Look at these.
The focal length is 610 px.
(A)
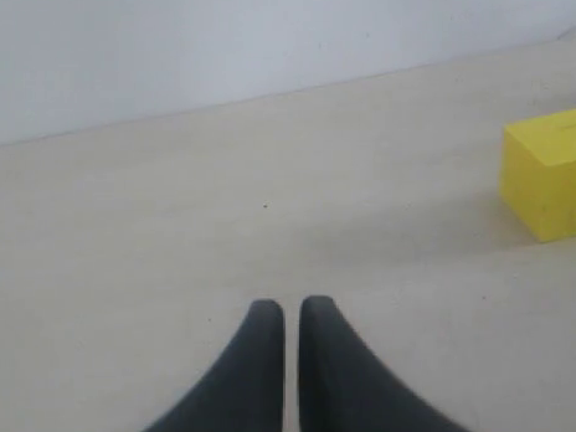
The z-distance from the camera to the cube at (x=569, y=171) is 365 millimetres.
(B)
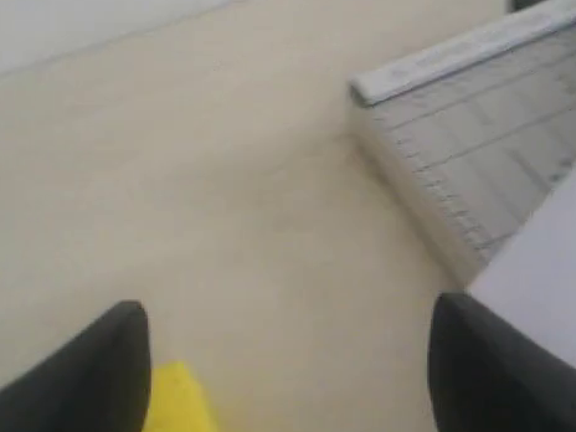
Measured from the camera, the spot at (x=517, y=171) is 318 millimetres away.
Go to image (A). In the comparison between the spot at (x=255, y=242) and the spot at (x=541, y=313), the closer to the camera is the spot at (x=541, y=313).
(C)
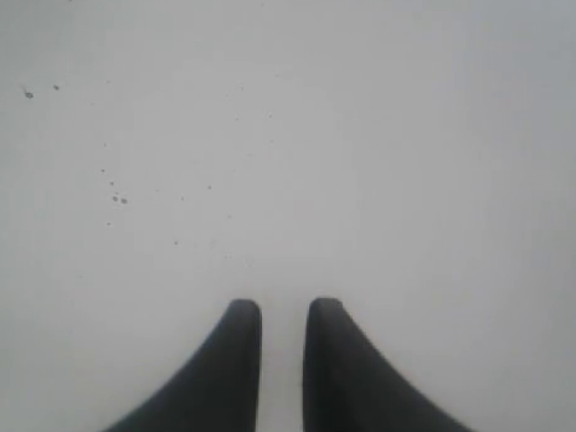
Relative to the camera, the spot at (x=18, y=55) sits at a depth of 575 millimetres.
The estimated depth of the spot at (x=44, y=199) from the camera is 597 millimetres.
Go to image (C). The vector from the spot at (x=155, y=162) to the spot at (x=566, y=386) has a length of 502 millimetres.
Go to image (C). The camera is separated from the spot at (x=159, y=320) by 621 millimetres.
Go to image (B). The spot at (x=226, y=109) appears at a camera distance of 394 millimetres.
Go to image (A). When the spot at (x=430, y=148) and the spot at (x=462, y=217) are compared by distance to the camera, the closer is the spot at (x=462, y=217).
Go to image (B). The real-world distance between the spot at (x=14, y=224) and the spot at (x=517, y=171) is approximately 280 millimetres.
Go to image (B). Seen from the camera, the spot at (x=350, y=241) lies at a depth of 339 millimetres.
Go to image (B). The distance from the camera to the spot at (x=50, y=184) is 368 millimetres.
